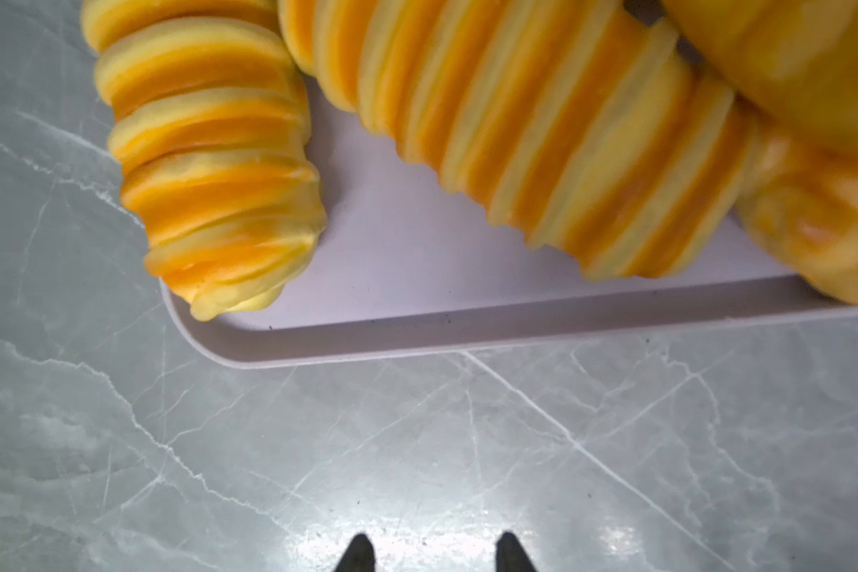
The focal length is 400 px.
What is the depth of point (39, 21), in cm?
16.7
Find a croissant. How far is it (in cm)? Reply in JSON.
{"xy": [200, 86], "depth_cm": 12.1}
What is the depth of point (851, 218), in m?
0.114
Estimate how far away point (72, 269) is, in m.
0.178
